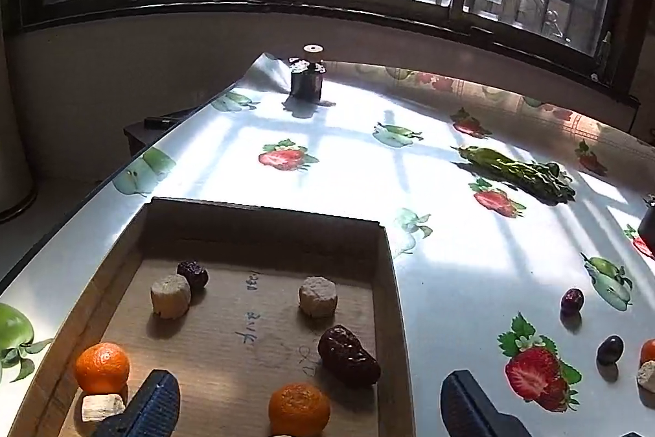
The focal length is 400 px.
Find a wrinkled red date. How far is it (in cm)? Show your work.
Pixel: (339, 349)
Opposite edges: (324, 332), (369, 385)
Apparent size = √((369 - 324)² + (385 - 332)²) = 70 px
Actual size ≈ 4.3 cm
Distance from the camera = focal length · actual size / apparent size = 400 · 4.3 / 70 = 24.6 cm
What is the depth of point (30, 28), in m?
1.202
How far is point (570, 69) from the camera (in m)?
1.057
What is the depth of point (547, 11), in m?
1.111
